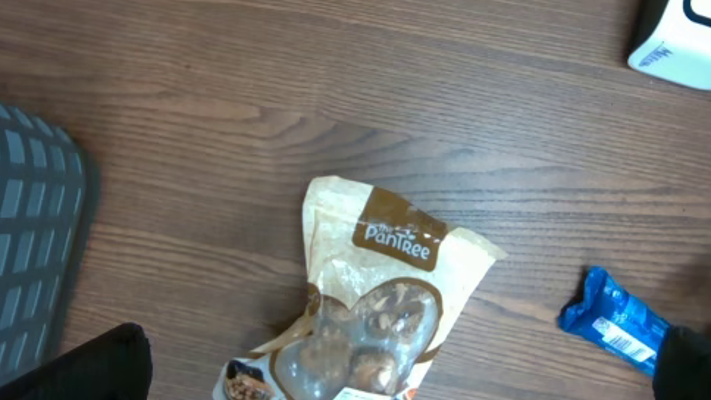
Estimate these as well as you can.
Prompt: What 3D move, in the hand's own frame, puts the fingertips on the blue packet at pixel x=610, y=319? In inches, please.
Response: right by 6.7; down by 7.5; forward by 8.7

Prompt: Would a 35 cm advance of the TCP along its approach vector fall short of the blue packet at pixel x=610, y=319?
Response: no

